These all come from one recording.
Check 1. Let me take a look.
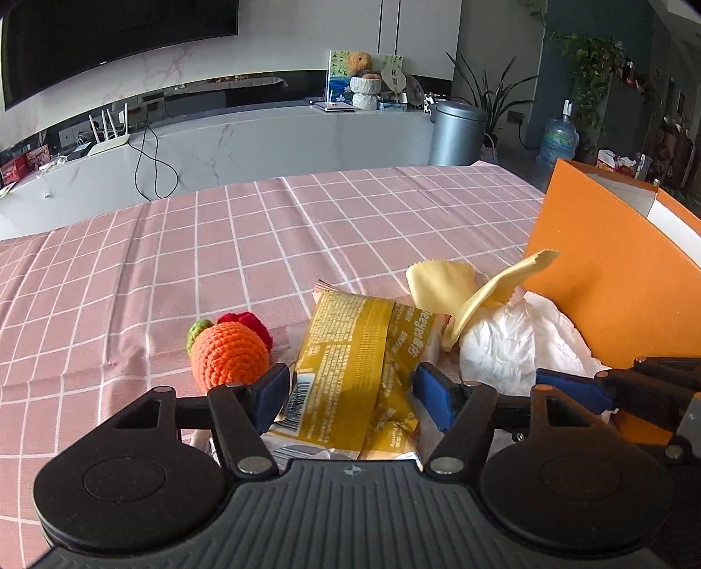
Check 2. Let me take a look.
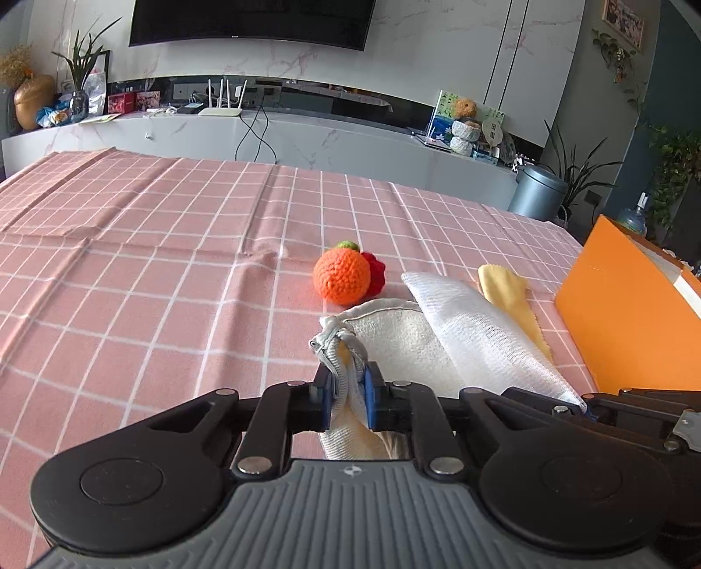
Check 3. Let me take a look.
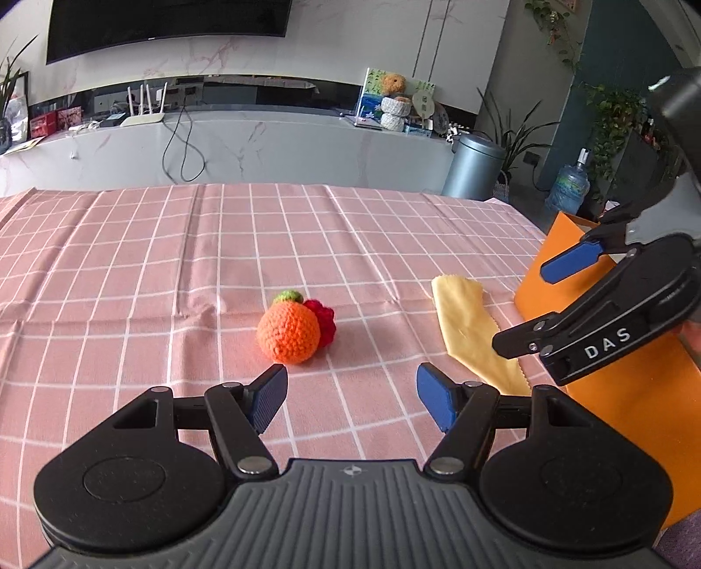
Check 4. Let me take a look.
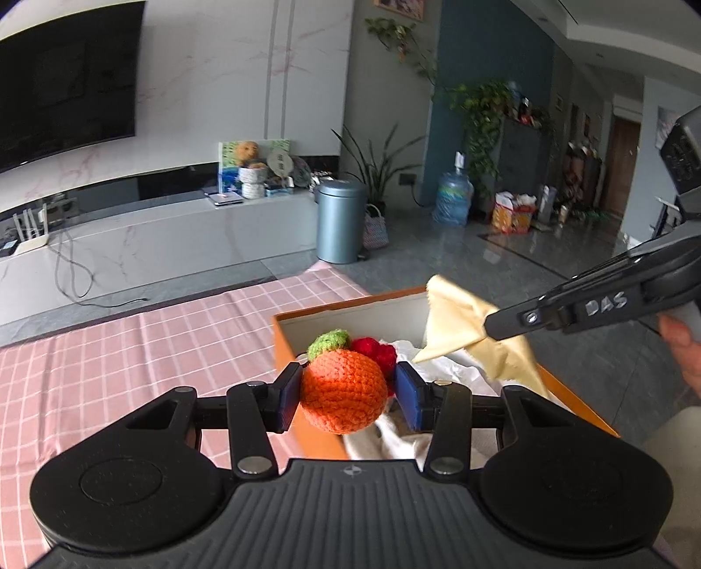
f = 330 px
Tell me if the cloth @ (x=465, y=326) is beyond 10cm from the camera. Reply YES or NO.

YES

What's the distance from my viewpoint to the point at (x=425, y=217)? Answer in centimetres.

249.4cm

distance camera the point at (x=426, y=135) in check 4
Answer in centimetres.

216.3cm

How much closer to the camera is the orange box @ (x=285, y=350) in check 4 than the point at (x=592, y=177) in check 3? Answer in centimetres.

168.7cm

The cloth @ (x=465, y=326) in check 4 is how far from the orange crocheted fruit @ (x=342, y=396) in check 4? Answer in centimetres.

11.0cm

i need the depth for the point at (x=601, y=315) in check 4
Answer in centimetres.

11.1cm

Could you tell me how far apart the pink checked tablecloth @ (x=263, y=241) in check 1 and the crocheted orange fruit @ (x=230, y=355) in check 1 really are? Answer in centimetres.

16.0cm

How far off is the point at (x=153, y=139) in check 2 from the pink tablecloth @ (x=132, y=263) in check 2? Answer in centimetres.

139.8cm

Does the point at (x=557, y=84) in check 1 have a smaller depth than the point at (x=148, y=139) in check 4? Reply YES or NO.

NO

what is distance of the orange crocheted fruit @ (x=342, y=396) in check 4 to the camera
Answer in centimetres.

12.3cm

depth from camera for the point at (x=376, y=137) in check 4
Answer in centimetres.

194.4cm

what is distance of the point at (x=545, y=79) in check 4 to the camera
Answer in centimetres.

262.7cm

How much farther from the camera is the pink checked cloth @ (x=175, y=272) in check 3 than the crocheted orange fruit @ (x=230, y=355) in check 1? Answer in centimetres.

11.6cm

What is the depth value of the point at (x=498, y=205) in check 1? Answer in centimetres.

38.3cm

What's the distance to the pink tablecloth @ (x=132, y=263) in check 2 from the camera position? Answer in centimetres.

23.2cm

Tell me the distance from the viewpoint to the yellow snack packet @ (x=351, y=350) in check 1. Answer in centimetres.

14.0cm

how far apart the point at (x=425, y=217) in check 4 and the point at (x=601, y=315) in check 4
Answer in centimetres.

250.0cm

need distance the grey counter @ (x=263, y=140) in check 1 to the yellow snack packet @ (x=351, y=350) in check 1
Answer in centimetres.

129.3cm

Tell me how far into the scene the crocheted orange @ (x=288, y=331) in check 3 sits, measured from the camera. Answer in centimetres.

20.2cm

